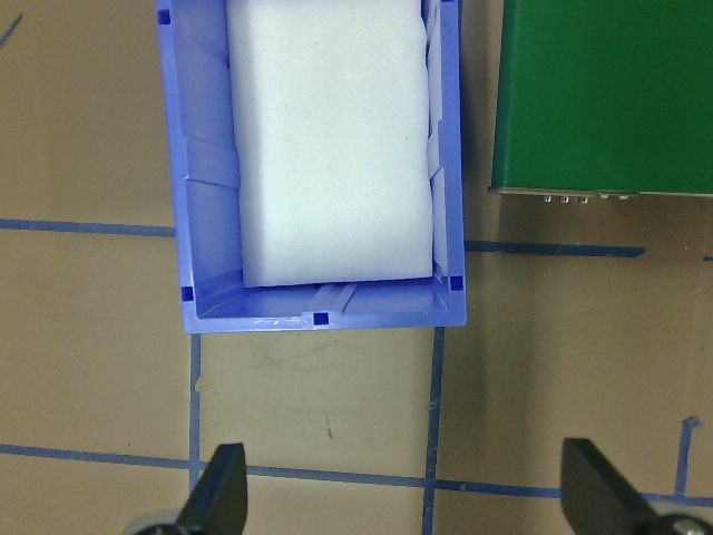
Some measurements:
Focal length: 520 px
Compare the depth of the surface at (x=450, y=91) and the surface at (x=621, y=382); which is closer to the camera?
Looks like the surface at (x=450, y=91).
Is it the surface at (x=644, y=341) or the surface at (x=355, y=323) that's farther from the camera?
My answer is the surface at (x=644, y=341).
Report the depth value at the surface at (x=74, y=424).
I'd say 0.540 m.
